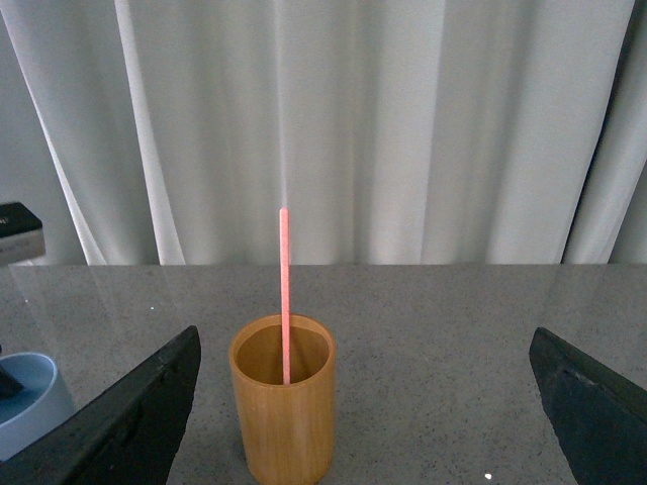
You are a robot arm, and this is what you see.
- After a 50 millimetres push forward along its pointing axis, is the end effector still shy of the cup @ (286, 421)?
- yes
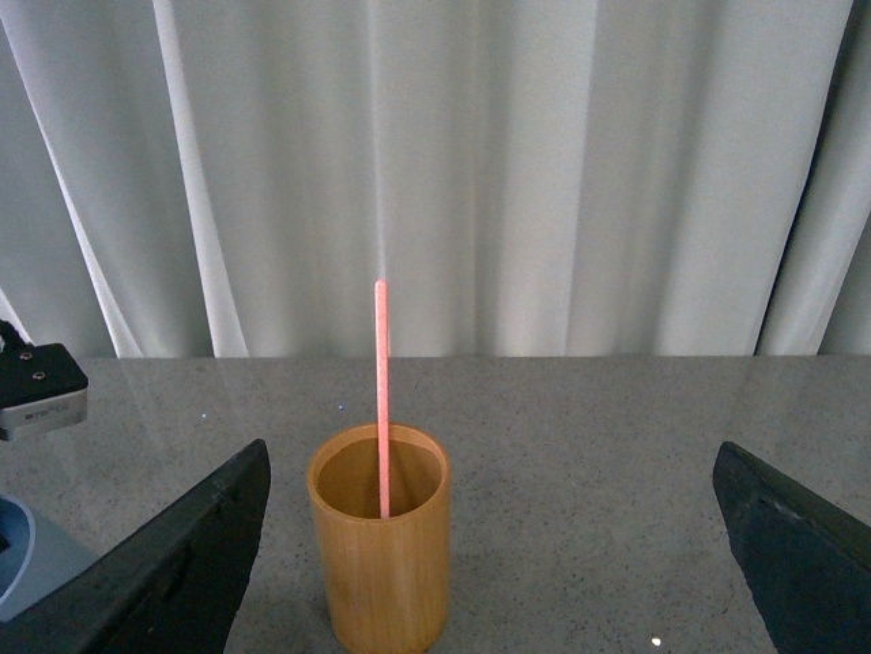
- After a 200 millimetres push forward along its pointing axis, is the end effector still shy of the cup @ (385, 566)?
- no
